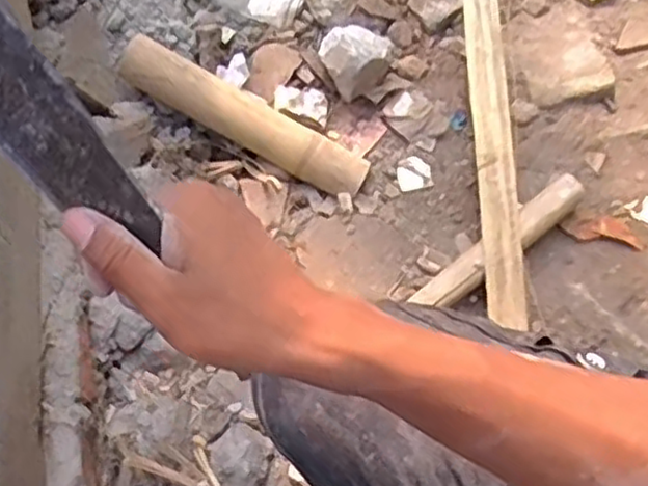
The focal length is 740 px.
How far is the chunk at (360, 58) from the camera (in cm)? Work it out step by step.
Edge pixels: (350, 24), (350, 102)
Real span: about 8.7 cm
Span in pixels = 102 - 24 = 78 px
Distance from the camera = focal length * real span / span in pixels = 740 * 8.7 / 78 = 82.5 cm
